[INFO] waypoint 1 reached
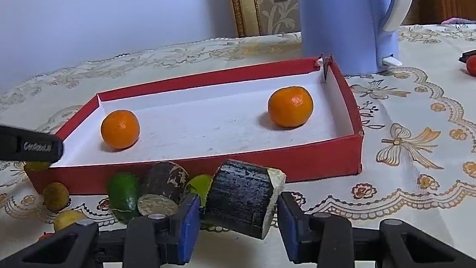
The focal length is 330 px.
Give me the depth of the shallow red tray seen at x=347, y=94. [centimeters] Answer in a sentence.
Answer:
The shallow red tray seen at x=347, y=94 is at a depth of 29.7 cm.
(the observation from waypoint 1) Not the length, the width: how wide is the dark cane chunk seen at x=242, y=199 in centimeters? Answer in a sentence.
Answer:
The real-world width of the dark cane chunk seen at x=242, y=199 is close to 2.8 cm.
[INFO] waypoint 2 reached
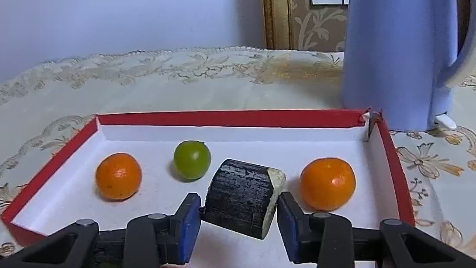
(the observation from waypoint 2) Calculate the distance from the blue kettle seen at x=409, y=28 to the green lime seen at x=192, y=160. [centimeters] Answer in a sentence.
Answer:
The estimated distance from the green lime seen at x=192, y=160 to the blue kettle seen at x=409, y=28 is 25.0 cm.
